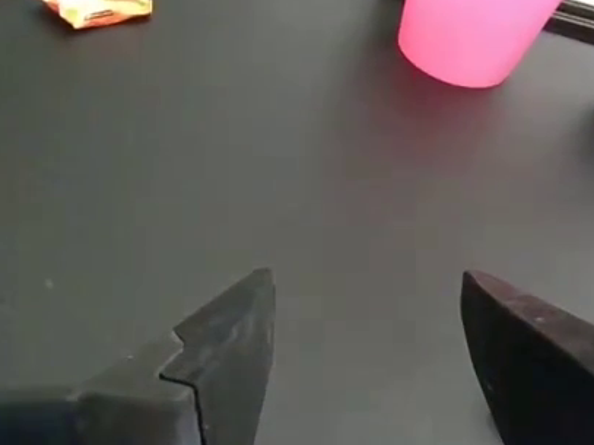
What's the depth of the spot at <60, 184> in this frame?
(A) 11in
(B) 24in
(A)

i need the depth for the spot at <210, 156>
(A) 7in
(B) 12in
(C) 39in
(D) 22in
(B)

Please compute the straight-line distance between the spot at <470, 235> and the spot at <583, 145>.
(A) 4in
(B) 7in
(C) 3in
(D) 11in
(B)

